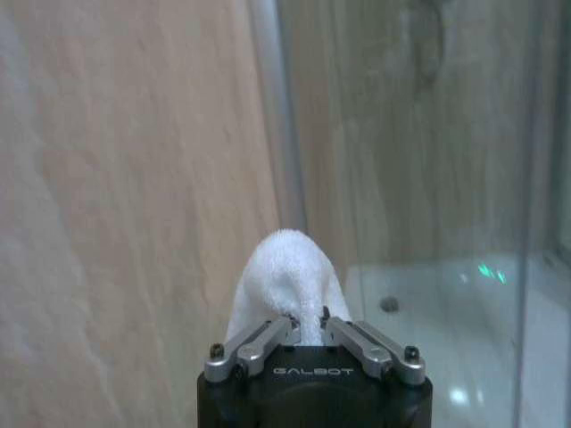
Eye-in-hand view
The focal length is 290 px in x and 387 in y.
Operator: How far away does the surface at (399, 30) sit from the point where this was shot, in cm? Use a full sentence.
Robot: The camera is separated from the surface at (399, 30) by 54.2 cm.
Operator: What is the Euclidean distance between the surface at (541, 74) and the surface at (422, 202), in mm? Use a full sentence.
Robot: The real-world distance between the surface at (541, 74) and the surface at (422, 202) is approximately 777 mm.
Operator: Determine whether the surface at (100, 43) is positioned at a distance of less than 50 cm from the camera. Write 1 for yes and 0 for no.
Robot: 1
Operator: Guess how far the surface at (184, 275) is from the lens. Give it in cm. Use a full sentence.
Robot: In this image, the depth of the surface at (184, 275) is roughly 24.8 cm.
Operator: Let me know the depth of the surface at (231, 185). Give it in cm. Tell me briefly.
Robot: The depth of the surface at (231, 185) is 33.2 cm.
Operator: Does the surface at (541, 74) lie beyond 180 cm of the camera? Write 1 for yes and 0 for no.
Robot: 0
